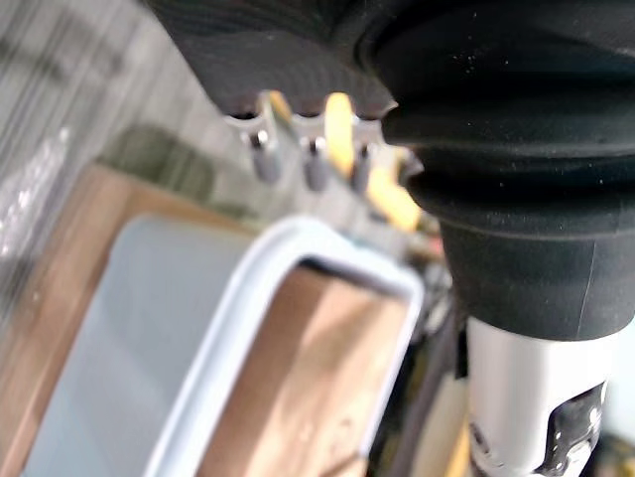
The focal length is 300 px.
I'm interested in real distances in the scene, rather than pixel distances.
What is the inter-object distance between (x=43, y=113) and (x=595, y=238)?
0.661 meters

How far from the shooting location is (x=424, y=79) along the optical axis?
6.0cm

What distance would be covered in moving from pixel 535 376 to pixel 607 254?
54mm

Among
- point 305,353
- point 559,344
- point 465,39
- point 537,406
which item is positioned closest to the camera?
point 465,39

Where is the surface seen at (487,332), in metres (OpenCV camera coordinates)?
(0.051, 0.027, 0.096)

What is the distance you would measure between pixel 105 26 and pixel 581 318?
681 millimetres

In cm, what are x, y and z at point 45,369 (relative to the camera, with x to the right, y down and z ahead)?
(-33.7, 14.5, 35.8)

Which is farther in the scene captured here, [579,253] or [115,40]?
[115,40]

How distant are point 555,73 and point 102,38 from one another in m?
0.657

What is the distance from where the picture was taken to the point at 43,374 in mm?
358

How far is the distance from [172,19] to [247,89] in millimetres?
29

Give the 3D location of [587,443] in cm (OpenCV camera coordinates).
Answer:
(10.9, 8.2, 12.5)

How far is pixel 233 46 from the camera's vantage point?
0.075 meters

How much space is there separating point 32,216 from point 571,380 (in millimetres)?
644

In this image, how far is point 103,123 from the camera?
20.03 inches

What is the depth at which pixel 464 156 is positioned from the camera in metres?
0.061

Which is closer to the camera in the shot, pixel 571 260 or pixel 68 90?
pixel 571 260

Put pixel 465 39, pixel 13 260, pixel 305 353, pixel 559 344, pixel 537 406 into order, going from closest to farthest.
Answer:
1. pixel 465 39
2. pixel 559 344
3. pixel 537 406
4. pixel 305 353
5. pixel 13 260

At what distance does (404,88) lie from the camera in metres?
0.065

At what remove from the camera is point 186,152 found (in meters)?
0.625

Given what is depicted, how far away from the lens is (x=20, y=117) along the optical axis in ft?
1.442

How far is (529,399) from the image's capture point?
109 millimetres

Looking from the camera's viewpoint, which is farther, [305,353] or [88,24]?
[88,24]
